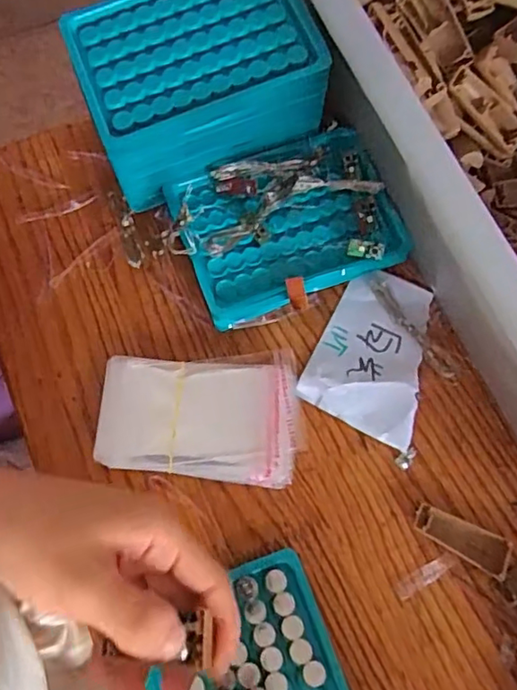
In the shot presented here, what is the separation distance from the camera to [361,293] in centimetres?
36.8

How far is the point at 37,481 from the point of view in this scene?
0.240m

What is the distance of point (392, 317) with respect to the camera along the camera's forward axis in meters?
0.362

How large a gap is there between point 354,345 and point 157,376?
0.121 m

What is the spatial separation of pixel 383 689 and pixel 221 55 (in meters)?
0.346

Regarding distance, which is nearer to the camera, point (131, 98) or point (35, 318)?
point (131, 98)

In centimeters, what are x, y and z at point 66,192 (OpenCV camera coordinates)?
(-12.9, -10.3, 38.0)

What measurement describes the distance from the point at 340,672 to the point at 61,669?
166mm

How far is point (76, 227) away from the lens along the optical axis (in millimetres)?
378

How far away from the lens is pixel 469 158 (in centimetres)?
31.3

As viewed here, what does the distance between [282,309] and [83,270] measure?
13.0 cm

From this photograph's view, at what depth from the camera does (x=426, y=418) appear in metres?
0.347

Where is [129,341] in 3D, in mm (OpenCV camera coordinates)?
(-81, -2, 361)

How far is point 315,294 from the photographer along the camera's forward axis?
0.366 metres

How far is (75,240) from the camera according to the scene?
0.376 m

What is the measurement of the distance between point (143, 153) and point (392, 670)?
30.3cm

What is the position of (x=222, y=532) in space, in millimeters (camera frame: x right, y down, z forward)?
(-21, 104, 328)

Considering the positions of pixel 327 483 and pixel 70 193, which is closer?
pixel 327 483

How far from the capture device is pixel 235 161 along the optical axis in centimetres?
35.5

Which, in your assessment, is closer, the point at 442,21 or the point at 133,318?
the point at 442,21

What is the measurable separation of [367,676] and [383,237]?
240mm
